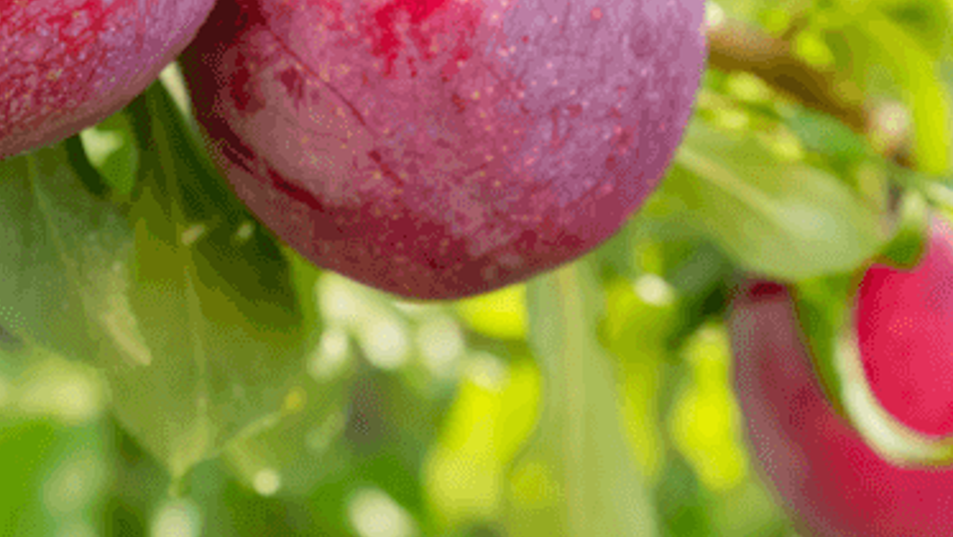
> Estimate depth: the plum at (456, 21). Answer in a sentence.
It's roughly 0.164 meters from the lens.
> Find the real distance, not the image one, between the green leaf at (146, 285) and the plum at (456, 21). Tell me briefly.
0.050 meters or so.
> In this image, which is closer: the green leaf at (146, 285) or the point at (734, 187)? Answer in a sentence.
The green leaf at (146, 285) is closer.
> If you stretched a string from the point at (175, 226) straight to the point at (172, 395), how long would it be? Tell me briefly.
Around 0.019 meters, point to point.
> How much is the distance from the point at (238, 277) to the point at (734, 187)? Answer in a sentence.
That's roughly 0.073 meters.
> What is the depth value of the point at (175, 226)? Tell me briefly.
Approximately 0.190 meters.
